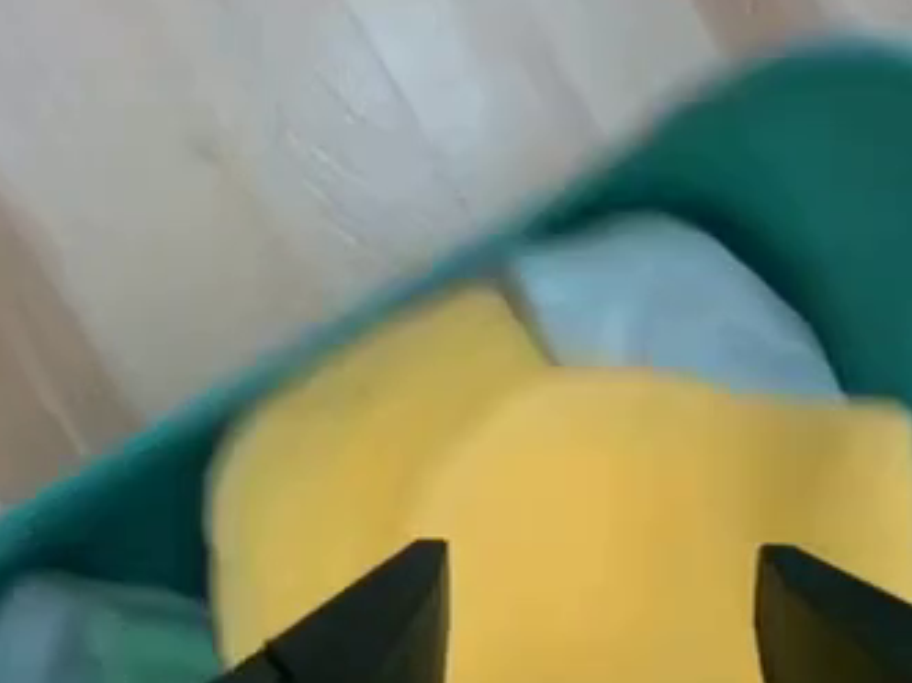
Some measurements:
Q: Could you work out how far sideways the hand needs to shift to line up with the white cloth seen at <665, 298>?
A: About 1.8 cm right, I think.
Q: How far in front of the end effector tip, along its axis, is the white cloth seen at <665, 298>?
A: The white cloth seen at <665, 298> is 7.9 cm ahead.
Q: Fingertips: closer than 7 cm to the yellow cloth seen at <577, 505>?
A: Yes
